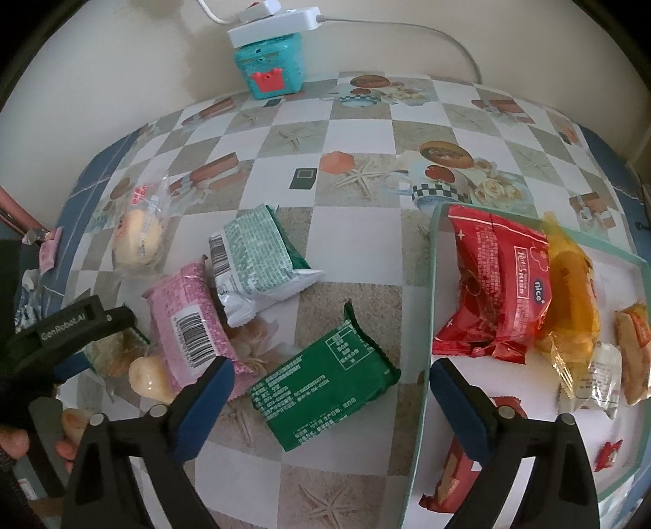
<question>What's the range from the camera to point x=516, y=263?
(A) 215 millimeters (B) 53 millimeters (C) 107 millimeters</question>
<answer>(C)</answer>
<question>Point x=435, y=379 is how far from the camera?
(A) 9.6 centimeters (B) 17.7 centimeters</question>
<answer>(A)</answer>
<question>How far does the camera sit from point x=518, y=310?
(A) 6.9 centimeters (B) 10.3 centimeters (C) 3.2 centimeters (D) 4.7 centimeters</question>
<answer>(B)</answer>
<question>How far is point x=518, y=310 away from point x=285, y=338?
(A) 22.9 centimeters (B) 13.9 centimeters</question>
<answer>(B)</answer>
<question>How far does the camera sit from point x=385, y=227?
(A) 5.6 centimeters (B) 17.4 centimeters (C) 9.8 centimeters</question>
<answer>(B)</answer>
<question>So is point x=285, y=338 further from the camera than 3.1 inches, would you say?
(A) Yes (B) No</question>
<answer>(A)</answer>
